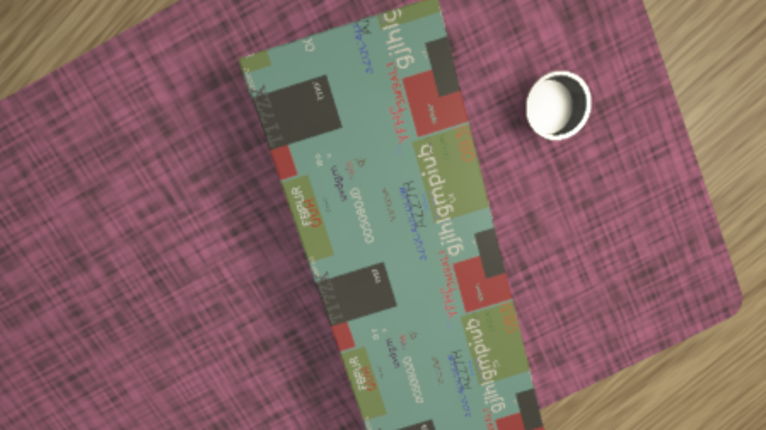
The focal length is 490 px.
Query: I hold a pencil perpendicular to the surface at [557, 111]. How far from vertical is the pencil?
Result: Around 0 degrees
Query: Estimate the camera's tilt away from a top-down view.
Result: Around 9 degrees
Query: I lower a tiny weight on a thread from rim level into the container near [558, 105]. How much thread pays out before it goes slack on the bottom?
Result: Around 14 mm
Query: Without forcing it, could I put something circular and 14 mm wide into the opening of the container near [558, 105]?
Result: Yes
